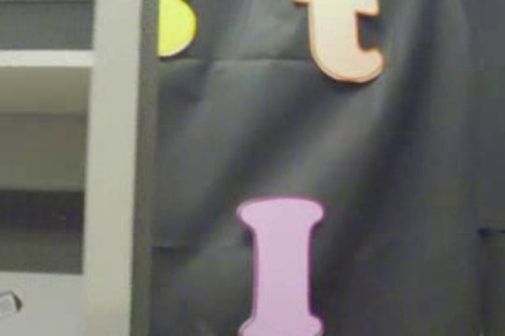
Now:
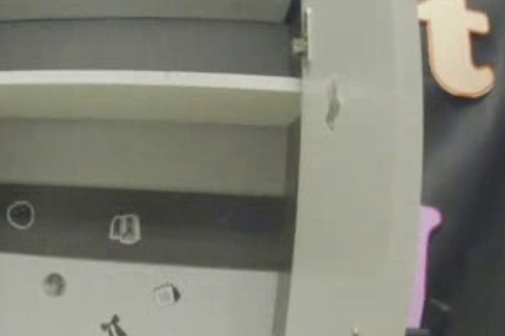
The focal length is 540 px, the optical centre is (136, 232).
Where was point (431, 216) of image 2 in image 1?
[312, 210]
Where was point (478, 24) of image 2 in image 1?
[367, 5]
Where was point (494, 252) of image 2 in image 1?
[385, 247]
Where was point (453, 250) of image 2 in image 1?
[340, 246]
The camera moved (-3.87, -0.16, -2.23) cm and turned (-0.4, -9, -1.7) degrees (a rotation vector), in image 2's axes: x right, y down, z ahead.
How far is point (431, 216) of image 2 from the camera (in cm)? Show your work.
Match in image 1: (312, 210)
Lens distortion: too large to triangulate
Estimated depth: about 31.9 cm
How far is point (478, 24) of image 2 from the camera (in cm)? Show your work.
Match in image 1: (367, 5)
Lens distortion: too large to triangulate
Estimated depth: about 31.5 cm
